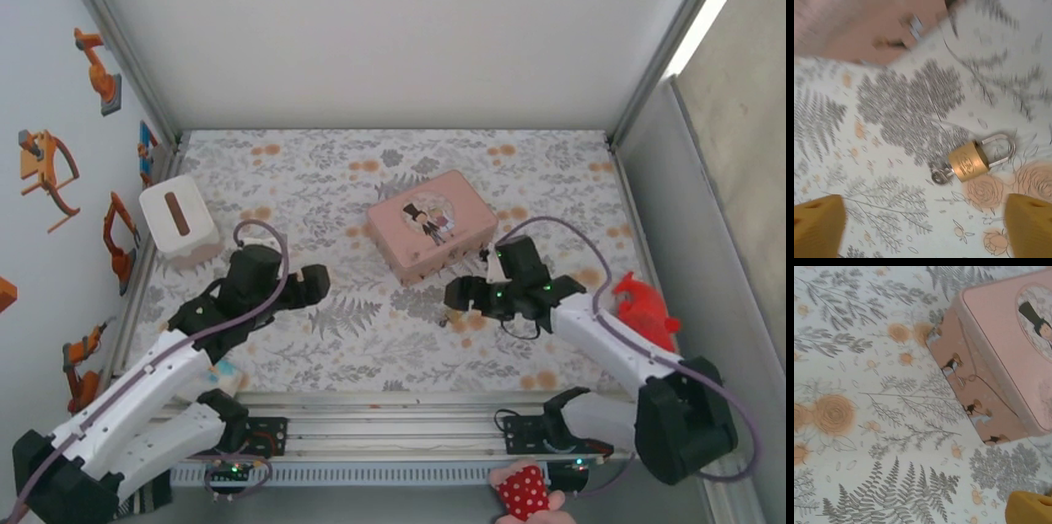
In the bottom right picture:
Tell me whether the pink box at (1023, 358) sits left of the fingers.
No
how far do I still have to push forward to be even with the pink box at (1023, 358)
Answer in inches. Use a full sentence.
In the gripper's forward direction, the gap from the tips to the pink box at (1023, 358) measures 7.7 inches.
